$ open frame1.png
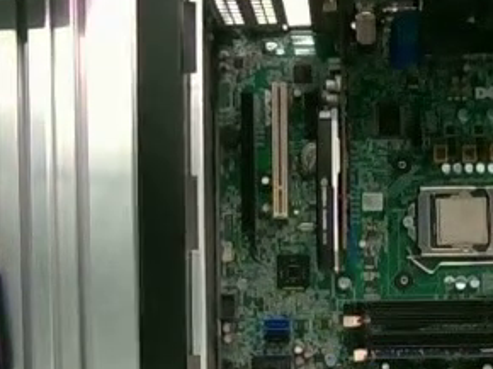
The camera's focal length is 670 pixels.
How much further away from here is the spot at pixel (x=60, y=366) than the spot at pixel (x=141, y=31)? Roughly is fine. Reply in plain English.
My estimate is 0.16 m.
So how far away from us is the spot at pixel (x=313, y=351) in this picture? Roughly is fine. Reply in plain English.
Approximately 0.42 m.
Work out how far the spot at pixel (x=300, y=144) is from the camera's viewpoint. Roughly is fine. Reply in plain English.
Estimated at 0.44 m.
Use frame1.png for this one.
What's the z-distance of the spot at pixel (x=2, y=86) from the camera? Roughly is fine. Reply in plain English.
Roughly 0.50 m.
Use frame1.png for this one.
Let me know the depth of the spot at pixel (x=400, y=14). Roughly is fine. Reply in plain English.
It's 0.41 m away.
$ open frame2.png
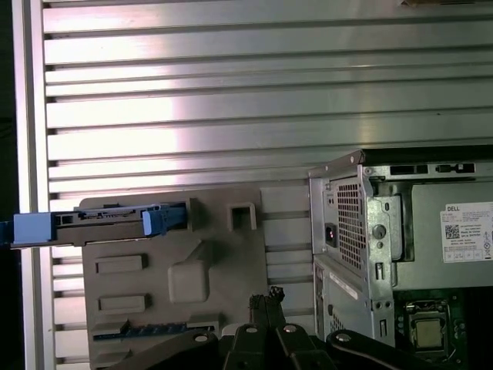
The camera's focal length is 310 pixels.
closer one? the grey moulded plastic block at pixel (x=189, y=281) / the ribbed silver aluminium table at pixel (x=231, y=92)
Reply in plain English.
The grey moulded plastic block is closer.
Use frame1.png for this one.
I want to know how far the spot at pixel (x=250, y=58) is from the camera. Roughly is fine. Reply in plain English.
0.46 m or so.
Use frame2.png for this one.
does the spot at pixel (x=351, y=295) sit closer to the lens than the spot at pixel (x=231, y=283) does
yes
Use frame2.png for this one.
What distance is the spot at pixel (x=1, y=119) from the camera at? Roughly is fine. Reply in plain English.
Depth: 1.08 m.
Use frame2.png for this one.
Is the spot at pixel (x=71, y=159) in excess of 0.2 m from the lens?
yes
